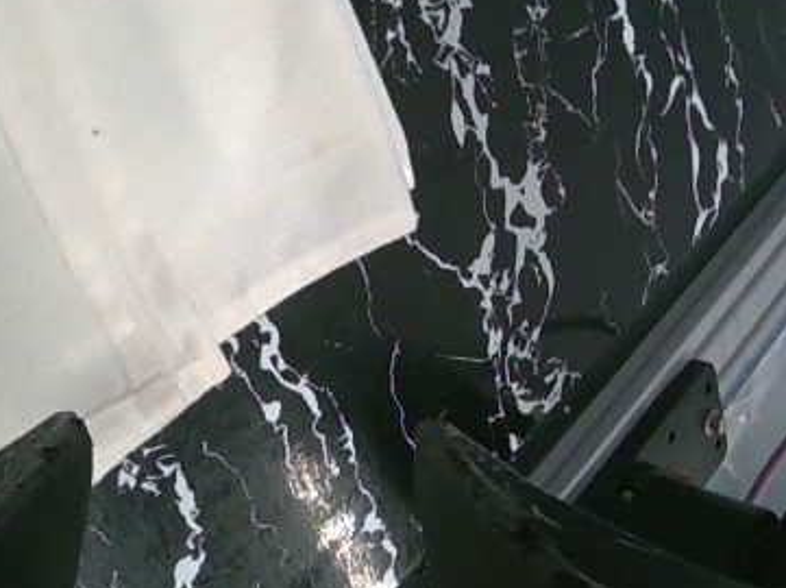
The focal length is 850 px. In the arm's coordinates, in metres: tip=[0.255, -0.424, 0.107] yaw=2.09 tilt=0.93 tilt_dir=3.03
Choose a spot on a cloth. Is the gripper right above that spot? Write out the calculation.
Cloth: at (27, 70)
Spot straight below the gripper: (35, 355)
Gap right in the image ≈ 0.000 m
Gap up in the image ≈ 0.072 m
Image right, in the arm's axes = (cos(yaw), sin(yaw)) = (cos(2.09), sin(2.09)) = (-0.496, 0.868)
Image up, in the arm's axes = (-sin(yaw), cos(yaw)) = (-0.868, -0.496)
Move = gap right × image right + gap up × image up = 0.000 × (-0.496, 0.868) + 0.072 × (-0.868, -0.496) = (-0.062, -0.036) m
Goal = tip + move = (0.255, -0.424) + (-0.062, -0.036) = (0.193, -0.460) m
Length of the move = √((-0.062)² + (-0.036)²) = 0.072 m
Lined up (within 0.02 m)? 0.072 ≥ 0.02, so no
